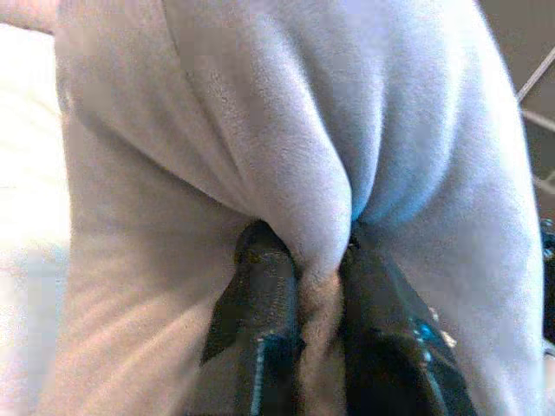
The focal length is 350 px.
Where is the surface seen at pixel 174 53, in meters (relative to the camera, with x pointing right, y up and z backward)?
(-0.021, 0.031, -0.071)

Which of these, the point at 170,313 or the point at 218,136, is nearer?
the point at 218,136

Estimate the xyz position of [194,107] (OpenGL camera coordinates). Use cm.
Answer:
(-1.8, 2.1, -7.4)

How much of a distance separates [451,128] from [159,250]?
89 millimetres

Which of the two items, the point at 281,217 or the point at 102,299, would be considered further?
the point at 102,299

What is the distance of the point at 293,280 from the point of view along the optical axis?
0.067m

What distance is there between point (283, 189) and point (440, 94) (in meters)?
0.042

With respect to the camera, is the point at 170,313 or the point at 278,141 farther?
the point at 170,313

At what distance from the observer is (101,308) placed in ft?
0.361

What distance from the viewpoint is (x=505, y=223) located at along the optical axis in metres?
0.089

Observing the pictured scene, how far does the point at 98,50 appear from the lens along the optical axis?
0.082 meters

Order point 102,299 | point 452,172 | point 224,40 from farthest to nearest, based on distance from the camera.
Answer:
point 102,299
point 452,172
point 224,40

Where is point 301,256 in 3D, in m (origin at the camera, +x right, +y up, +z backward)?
(0.004, -0.010, -0.073)

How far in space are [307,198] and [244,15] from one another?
1.42 inches

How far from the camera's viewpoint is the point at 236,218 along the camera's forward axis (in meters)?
0.093

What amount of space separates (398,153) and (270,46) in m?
0.037

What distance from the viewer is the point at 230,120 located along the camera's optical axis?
70mm

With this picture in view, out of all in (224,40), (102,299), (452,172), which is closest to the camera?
(224,40)

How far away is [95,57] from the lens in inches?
3.27

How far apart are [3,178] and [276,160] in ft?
1.508

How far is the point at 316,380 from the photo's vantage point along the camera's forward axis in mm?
67

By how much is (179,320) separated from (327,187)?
0.193ft

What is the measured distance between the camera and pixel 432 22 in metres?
0.074
